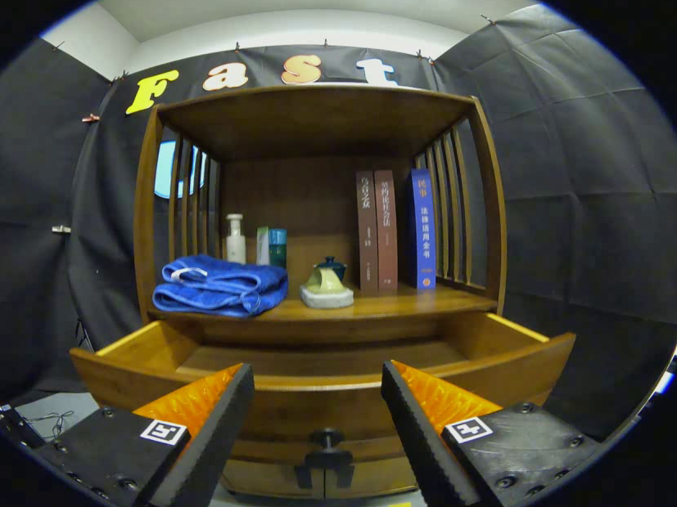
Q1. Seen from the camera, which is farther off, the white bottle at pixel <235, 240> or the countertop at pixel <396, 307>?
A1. the white bottle

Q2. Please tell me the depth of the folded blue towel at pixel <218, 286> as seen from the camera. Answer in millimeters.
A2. 343 mm

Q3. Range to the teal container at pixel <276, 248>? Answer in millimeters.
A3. 564 mm

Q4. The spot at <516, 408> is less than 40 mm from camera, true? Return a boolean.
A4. false

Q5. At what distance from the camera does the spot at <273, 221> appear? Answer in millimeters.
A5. 679 mm

